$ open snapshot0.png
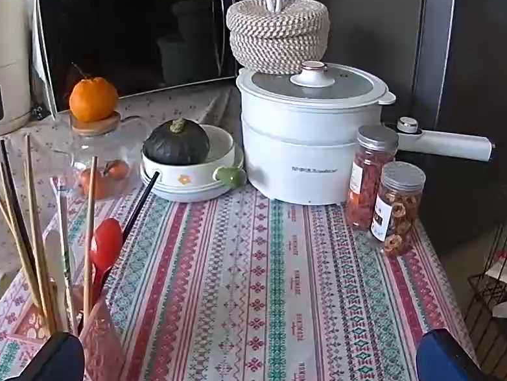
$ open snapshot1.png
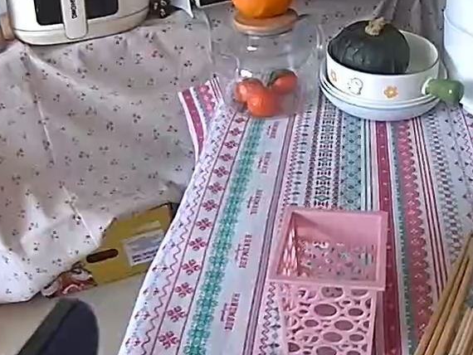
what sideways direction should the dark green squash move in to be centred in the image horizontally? left
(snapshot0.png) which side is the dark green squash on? left
